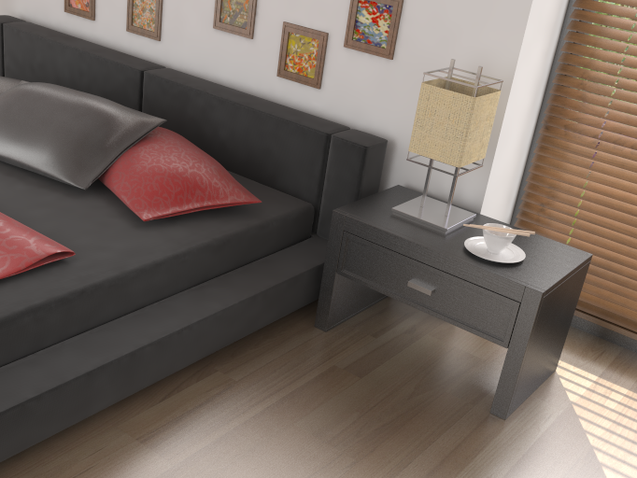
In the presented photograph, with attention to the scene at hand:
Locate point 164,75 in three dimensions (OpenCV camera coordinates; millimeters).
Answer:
(-605, -643, 3272)

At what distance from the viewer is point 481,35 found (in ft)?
8.69

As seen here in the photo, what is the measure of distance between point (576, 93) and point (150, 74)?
160 cm

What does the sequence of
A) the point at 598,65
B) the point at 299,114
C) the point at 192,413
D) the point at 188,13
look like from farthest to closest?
the point at 188,13 → the point at 299,114 → the point at 598,65 → the point at 192,413

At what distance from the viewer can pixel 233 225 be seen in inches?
105

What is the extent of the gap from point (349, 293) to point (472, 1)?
3.30 feet

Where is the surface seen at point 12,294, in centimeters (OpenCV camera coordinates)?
(-77, 14, 207)

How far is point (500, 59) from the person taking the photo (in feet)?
8.63

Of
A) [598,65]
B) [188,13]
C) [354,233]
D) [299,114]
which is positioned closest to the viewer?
[354,233]

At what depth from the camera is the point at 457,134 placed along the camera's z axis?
2.44m

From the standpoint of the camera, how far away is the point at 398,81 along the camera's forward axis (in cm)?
286

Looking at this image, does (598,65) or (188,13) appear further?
(188,13)

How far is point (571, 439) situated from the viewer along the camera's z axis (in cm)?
238

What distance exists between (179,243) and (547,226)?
132 cm

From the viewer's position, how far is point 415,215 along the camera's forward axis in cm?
260

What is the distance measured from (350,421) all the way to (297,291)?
54 cm

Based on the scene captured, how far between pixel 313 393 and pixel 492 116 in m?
0.99

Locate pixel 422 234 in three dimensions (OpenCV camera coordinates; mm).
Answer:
(313, -12, 2514)

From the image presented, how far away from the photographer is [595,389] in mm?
2650

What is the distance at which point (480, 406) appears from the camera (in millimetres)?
2466

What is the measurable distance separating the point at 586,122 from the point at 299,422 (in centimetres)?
140

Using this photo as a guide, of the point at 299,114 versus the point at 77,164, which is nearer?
the point at 77,164

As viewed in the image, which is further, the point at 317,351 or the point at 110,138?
the point at 110,138
